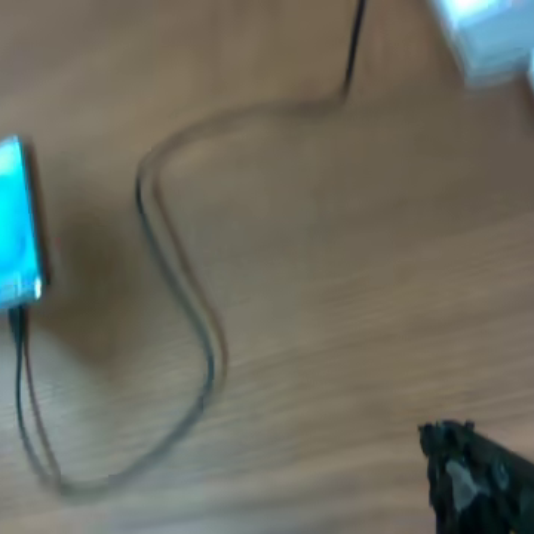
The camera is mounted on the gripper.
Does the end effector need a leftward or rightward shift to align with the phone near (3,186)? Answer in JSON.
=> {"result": "left"}
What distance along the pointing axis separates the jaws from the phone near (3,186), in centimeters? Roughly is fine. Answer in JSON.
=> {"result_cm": 34}
